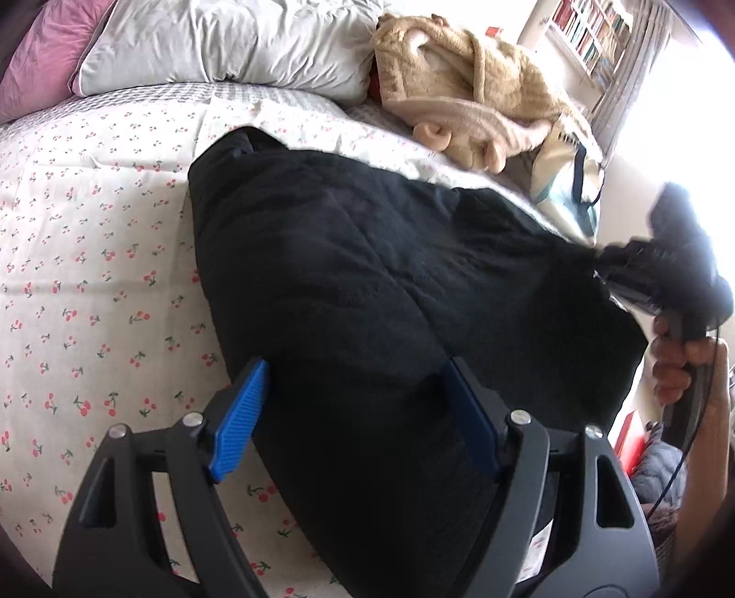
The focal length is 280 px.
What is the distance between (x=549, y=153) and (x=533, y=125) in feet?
0.29

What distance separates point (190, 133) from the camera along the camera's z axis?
326 mm

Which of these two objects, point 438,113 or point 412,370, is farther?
point 438,113

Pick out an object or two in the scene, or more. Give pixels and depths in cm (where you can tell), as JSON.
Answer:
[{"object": "large black garment", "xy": [367, 275], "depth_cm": 14.4}, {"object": "grey pillow", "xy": [220, 41]}, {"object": "light bag", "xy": [570, 183], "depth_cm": 57.1}, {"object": "bookshelf", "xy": [587, 32]}, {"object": "pink pillow", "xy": [41, 50]}, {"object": "cherry-print bed cover", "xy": [92, 257]}]

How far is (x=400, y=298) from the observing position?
0.471ft

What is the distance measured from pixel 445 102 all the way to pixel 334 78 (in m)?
0.30

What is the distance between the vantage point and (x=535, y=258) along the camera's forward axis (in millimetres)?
239

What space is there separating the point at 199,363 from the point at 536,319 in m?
0.26

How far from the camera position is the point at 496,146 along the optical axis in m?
0.52

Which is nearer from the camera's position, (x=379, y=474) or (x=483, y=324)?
(x=379, y=474)

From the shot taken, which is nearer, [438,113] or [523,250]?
[523,250]

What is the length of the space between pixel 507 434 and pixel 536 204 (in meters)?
0.72

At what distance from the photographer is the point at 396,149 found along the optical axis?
0.54m

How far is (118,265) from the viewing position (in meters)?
0.20

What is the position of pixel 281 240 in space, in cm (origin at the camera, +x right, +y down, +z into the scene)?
(-4.2, -2.8, 14.4)

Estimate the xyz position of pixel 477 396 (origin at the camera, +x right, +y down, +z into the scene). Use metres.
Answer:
(0.040, 0.035, 0.085)

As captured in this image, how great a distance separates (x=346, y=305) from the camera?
127 mm

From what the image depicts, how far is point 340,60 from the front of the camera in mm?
562
